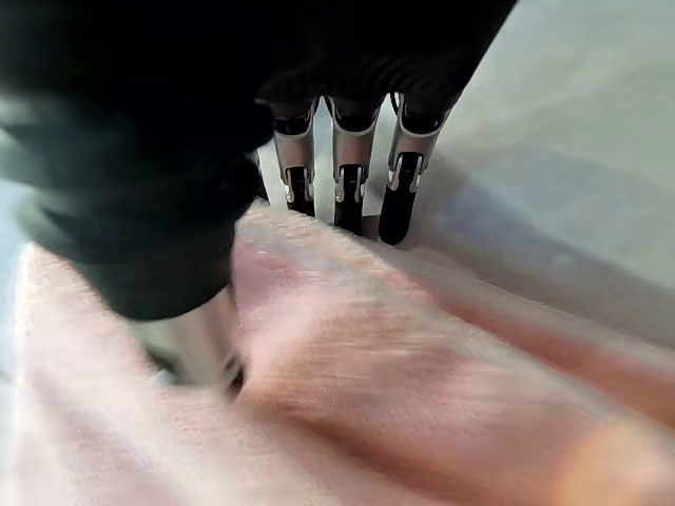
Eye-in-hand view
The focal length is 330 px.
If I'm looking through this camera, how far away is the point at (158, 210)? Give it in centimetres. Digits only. 5.0
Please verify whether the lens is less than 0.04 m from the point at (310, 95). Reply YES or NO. NO
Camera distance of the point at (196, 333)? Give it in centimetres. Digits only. 7.3
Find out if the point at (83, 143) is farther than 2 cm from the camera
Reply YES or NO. YES
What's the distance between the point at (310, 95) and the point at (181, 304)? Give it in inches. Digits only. 2.2
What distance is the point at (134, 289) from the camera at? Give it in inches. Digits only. 2.2
